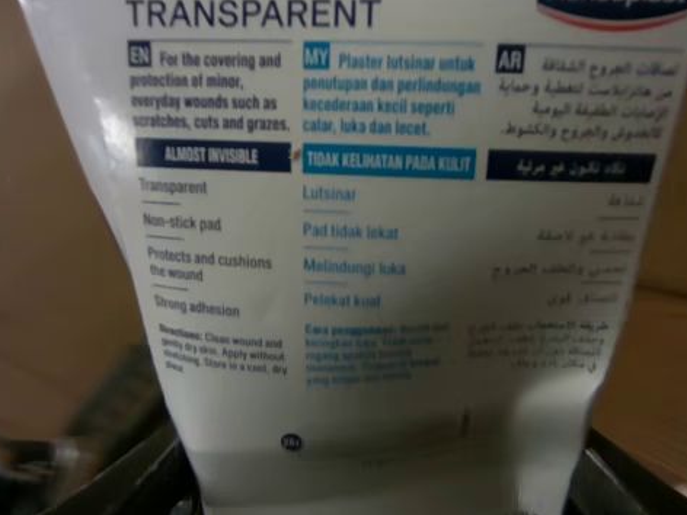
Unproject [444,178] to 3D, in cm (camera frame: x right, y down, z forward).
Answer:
(1.3, -1.0, 5.8)

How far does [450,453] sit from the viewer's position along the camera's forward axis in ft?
0.23

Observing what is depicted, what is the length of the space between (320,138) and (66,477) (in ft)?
1.36

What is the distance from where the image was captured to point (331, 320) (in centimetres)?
6.4

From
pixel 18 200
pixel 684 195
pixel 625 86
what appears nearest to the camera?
pixel 625 86

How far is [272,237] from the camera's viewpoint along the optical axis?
0.202ft

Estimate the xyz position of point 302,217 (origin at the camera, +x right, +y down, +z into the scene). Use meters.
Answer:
(-0.005, -0.005, 0.061)

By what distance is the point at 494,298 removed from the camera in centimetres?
6.2

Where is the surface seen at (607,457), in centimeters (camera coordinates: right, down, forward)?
(3.9, 3.0, 6.6)

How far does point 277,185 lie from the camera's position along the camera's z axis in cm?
6.0

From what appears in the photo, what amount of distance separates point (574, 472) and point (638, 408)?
1.406 ft

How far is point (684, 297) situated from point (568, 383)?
1.615ft

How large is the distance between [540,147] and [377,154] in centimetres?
2.0

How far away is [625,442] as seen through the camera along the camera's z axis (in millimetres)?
402

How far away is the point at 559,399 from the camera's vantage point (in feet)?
0.22

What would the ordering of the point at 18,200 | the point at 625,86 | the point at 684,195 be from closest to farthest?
the point at 625,86, the point at 684,195, the point at 18,200

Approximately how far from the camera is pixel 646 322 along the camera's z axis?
462 millimetres

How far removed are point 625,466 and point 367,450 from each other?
0.04 metres

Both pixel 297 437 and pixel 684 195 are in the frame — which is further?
pixel 684 195

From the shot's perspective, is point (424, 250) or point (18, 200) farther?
point (18, 200)

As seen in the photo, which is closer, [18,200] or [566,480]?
[566,480]

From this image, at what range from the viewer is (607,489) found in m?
0.06
